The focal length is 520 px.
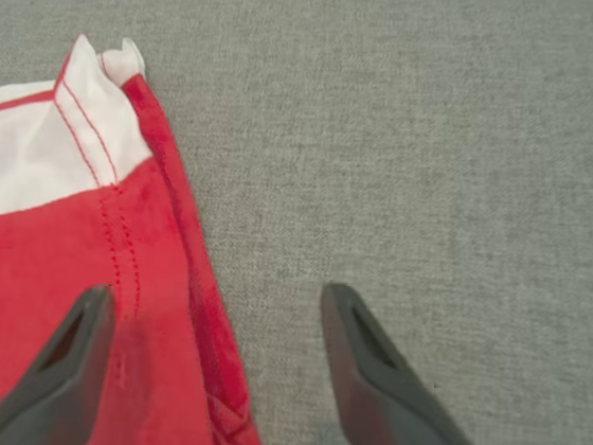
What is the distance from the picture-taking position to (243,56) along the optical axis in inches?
6.71

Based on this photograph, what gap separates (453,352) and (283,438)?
1.71 inches

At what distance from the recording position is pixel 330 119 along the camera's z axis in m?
0.157

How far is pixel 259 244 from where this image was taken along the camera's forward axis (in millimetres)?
138

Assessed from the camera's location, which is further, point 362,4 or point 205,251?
point 362,4

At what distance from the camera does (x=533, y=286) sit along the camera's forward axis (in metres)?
0.133

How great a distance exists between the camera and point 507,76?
0.534 ft

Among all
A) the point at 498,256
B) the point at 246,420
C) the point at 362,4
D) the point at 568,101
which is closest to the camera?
the point at 246,420

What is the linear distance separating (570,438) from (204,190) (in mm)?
103

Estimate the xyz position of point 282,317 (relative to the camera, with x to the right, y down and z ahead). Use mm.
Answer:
(-4, 23, 128)

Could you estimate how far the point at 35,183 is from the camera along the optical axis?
14.2cm

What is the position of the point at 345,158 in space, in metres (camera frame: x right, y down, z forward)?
(0.013, -0.017, 0.150)

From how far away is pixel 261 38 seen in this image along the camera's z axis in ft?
0.573

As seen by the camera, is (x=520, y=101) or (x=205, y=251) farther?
(x=520, y=101)

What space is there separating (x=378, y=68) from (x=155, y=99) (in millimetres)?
68

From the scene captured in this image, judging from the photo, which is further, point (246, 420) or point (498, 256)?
point (498, 256)

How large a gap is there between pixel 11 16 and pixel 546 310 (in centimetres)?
19.9

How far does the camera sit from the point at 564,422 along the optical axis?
120 mm

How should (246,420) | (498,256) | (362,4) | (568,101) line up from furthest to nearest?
(362,4)
(568,101)
(498,256)
(246,420)

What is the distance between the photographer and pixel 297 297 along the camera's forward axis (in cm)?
13.1

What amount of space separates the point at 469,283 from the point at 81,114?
116mm

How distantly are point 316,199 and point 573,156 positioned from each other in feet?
0.216

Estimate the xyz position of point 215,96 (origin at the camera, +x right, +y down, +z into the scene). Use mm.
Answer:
(-25, -38, 161)
